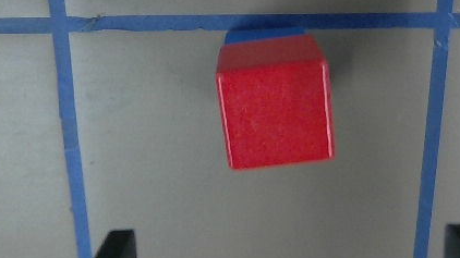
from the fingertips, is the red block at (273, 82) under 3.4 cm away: no
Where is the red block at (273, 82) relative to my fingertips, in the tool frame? left by 0.2 cm, then up by 3.8 cm, then forward by 7.2 cm
